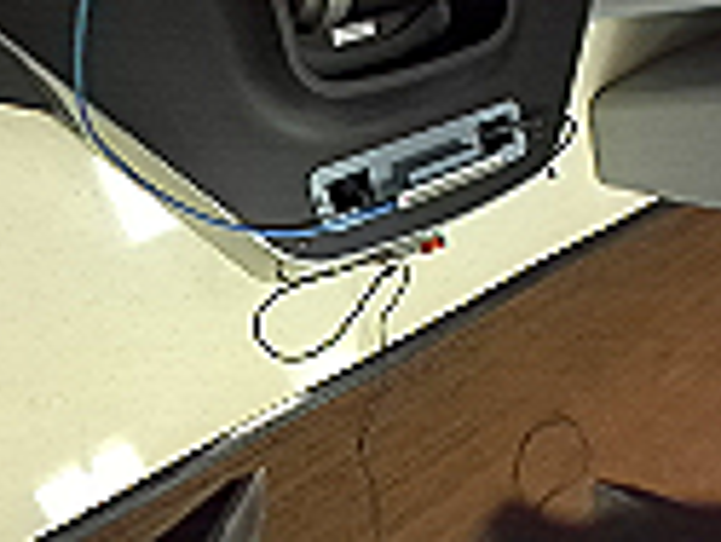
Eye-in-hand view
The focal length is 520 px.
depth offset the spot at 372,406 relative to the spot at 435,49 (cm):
49.6
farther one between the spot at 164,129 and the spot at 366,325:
spot at 366,325
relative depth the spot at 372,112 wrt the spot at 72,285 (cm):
-25.0
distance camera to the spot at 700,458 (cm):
151.8
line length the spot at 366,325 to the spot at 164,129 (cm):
60.5
